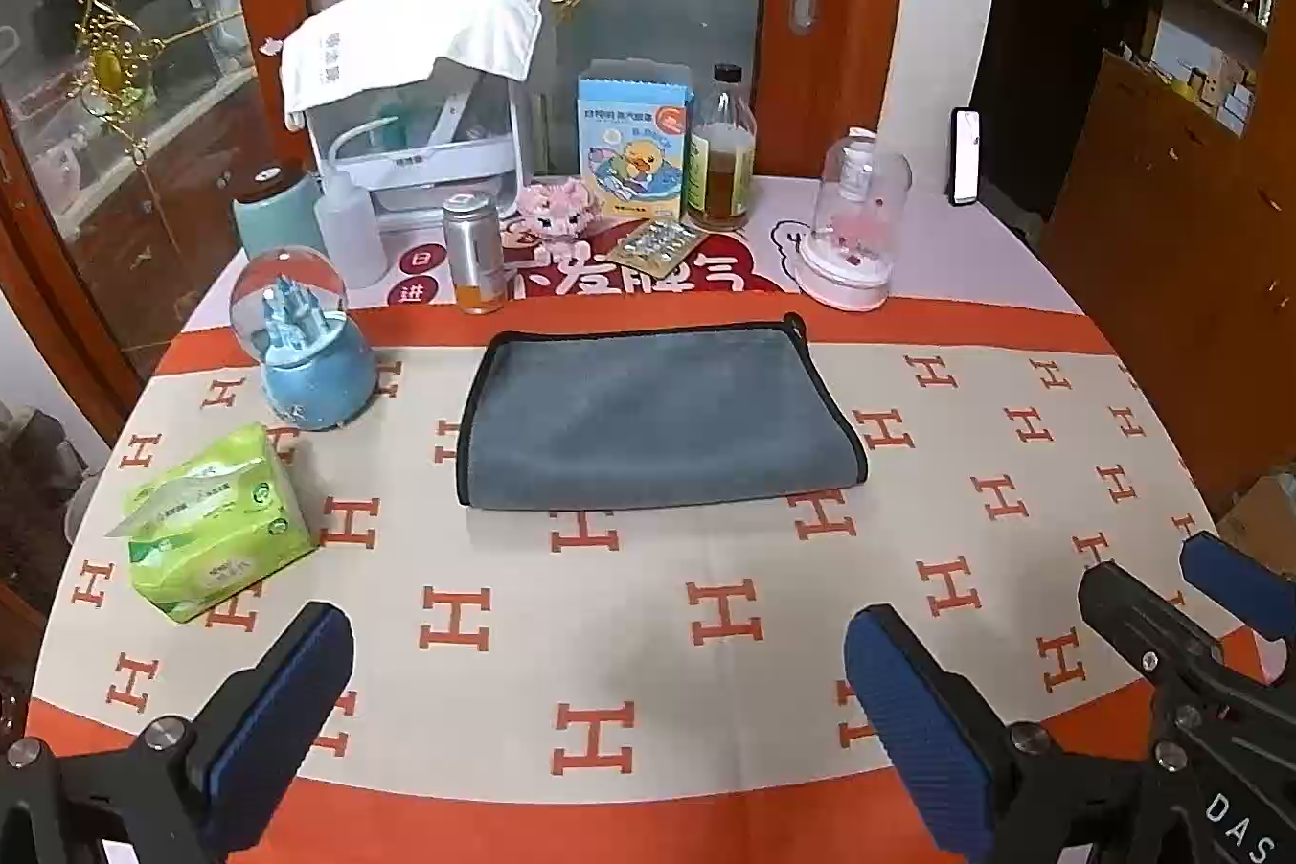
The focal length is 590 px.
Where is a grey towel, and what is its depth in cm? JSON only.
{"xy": [710, 413], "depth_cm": 45.1}
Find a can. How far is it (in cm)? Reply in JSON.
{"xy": [470, 223], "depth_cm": 49.0}
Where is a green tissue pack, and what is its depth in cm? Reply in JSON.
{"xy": [220, 521], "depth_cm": 33.8}
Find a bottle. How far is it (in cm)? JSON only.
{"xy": [720, 162], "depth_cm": 58.3}
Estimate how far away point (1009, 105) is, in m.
2.07
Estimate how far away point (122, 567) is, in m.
0.38
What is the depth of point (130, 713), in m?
0.30
